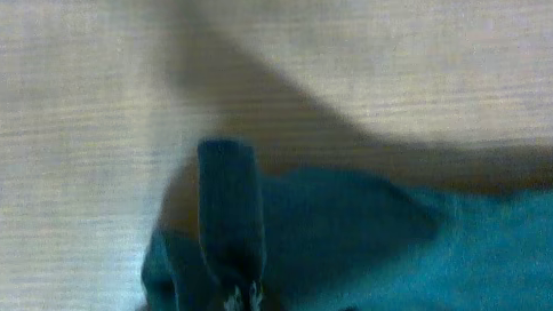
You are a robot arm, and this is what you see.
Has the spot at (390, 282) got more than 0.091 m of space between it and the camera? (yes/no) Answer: yes
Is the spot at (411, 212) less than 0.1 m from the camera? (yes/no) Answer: no
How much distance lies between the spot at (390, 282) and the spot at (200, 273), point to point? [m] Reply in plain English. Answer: Somewhere around 0.109 m.
